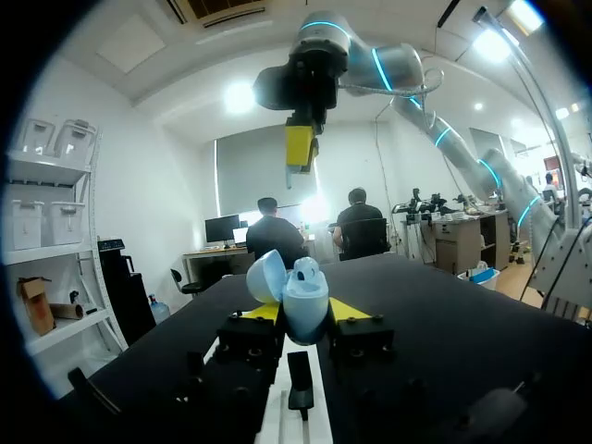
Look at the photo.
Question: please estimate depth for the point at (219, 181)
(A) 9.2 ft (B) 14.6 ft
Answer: A

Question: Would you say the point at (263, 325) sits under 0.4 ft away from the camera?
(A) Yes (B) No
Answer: A

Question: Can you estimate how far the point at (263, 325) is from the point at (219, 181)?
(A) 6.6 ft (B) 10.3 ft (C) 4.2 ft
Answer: B

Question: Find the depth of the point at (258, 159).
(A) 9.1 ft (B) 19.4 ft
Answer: A

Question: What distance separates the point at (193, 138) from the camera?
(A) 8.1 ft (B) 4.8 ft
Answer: A

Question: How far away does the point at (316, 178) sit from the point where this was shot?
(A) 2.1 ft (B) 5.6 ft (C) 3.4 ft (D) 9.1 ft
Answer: D

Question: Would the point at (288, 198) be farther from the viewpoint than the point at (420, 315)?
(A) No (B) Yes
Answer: B

